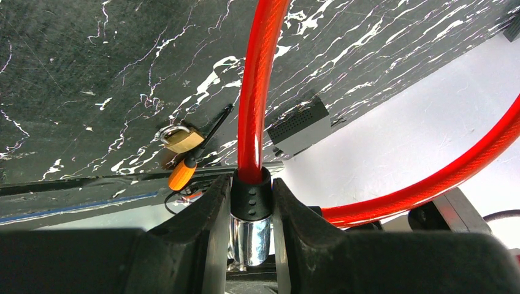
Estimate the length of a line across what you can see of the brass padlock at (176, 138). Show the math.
True span: about 3.9 cm
Endpoints: (164, 142), (198, 133)
Apparent span = sqrt((198 - 164)^2 + (142 - 133)^2) = 35 px
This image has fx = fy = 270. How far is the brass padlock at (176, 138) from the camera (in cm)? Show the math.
Distance from the camera = focal length * true span / apparent span = 270 * 3.9 / 35 = 30.1 cm
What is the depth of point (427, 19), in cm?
31.5
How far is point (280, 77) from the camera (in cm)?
28.4
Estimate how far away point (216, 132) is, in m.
0.344
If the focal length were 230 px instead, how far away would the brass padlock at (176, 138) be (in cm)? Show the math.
Distance from the camera = focal length * true span / apparent span = 230 * 3.9 / 35 = 25.6 cm
